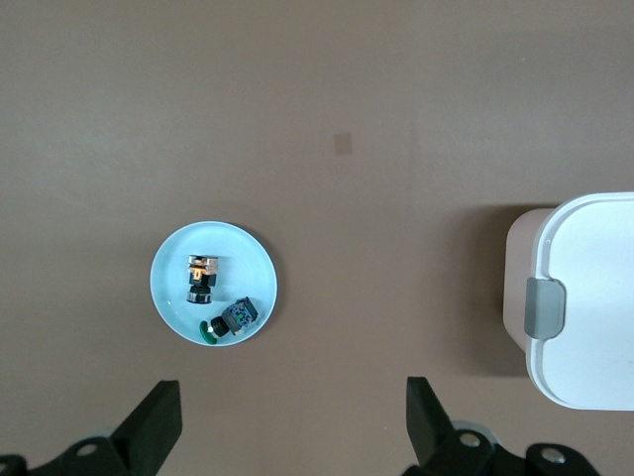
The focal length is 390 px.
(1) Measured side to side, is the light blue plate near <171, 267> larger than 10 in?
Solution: no
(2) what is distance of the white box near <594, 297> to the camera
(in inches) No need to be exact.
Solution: 16 in
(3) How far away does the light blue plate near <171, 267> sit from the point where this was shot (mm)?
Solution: 568 mm
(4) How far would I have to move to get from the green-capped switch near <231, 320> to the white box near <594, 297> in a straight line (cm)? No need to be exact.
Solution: 44 cm
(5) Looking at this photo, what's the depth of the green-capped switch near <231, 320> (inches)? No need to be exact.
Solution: 21 in
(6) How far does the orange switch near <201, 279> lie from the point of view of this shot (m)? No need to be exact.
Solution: 0.53 m
